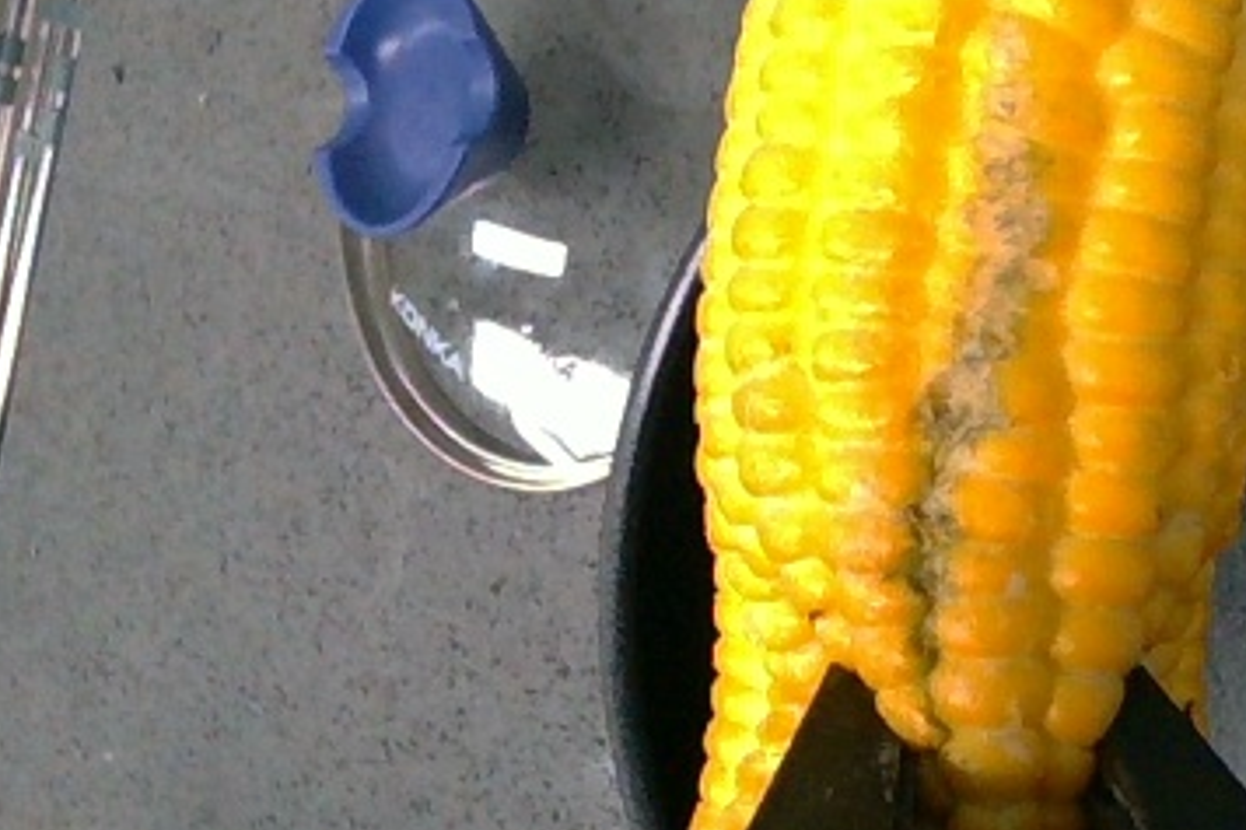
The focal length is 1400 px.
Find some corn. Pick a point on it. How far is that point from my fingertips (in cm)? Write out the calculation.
Where the fingertips would meet: at (934, 656), depth ≈ 10.0 cm
Corn: at (988, 323), depth ≈ 8.6 cm
Forward = object depth − fingertip depth = 8.6 − 10.0 = -1.4 cm
Right of the fingertips ≈ 0.2 cm
Down from the fingertips ≈ -2.4 cm
Total distance = √(forward² + right² + down²) = √((-1.4)² + 0.2² + (-2.4)²) = 2.8 cm
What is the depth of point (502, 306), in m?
0.363
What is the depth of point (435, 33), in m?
0.314
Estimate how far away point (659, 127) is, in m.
0.333
